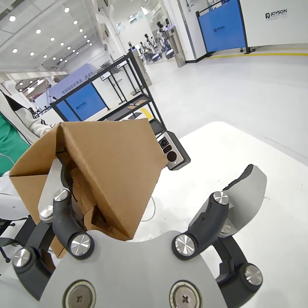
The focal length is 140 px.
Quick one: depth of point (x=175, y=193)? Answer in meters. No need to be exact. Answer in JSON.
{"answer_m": 0.5}
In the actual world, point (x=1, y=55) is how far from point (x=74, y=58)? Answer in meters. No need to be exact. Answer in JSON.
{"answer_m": 2.0}
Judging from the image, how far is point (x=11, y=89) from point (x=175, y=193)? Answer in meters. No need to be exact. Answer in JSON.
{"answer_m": 5.2}
